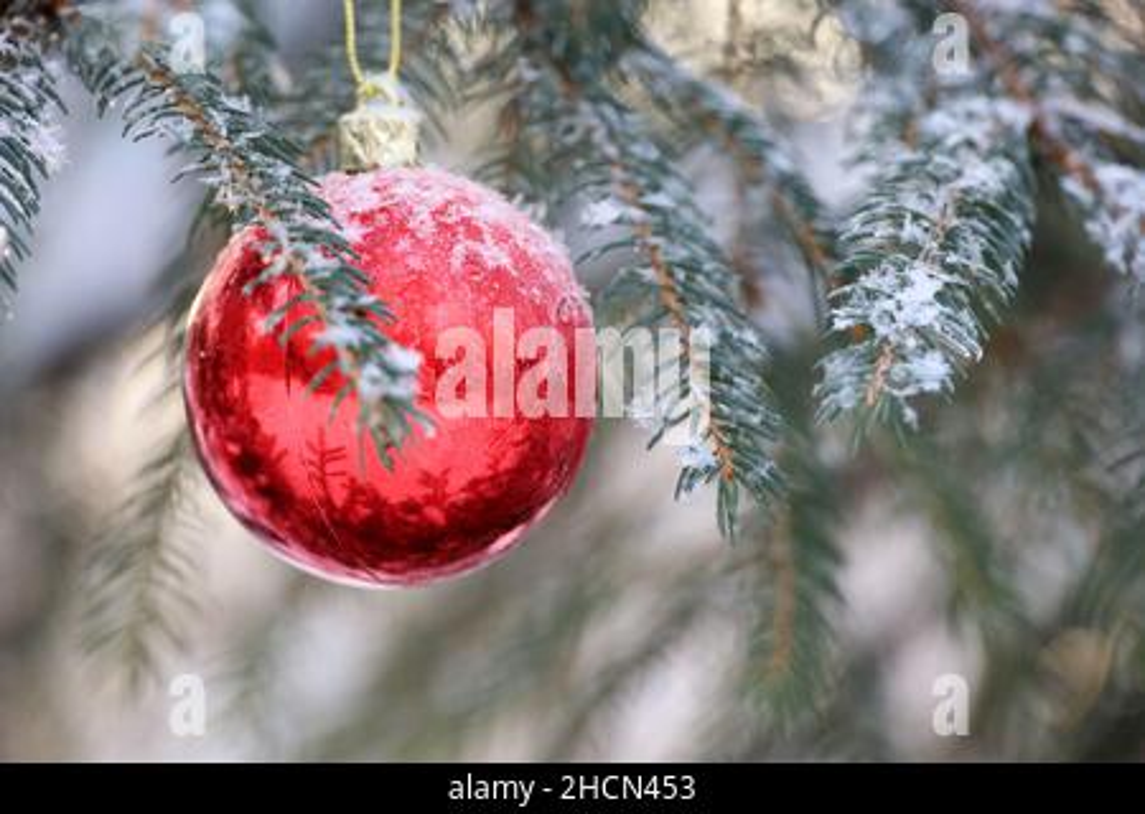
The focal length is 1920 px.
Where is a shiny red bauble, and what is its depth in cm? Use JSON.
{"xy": [438, 464], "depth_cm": 30.8}
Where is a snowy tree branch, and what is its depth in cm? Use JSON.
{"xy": [929, 260], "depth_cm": 31.5}
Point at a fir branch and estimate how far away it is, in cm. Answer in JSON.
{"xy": [650, 268], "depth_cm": 33.8}
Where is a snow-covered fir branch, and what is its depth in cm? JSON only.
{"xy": [273, 209], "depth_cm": 29.2}
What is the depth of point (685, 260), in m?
0.340
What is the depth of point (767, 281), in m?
0.430
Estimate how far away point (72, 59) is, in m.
0.317
